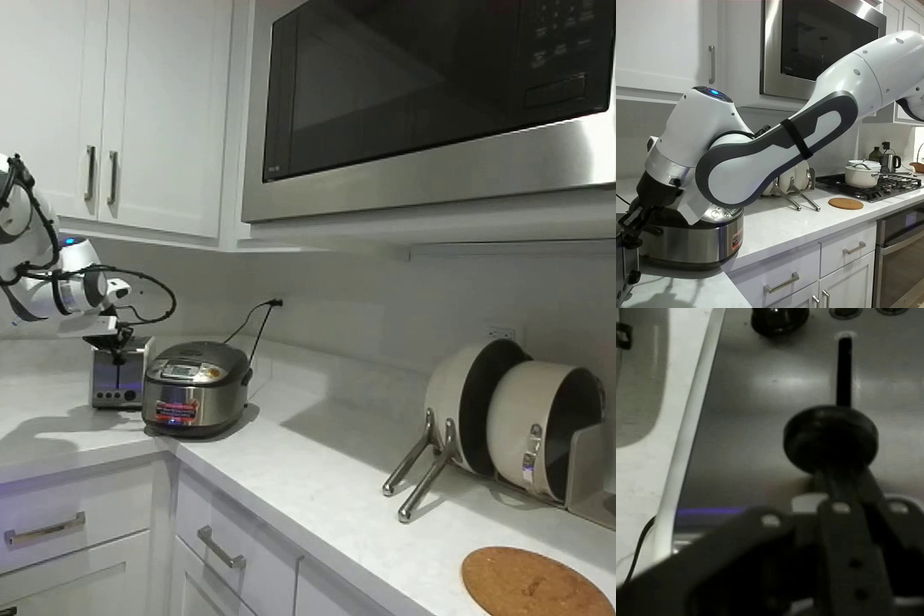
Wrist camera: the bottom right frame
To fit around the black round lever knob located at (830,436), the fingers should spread 1.2 in.
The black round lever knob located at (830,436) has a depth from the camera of 6.5 in.
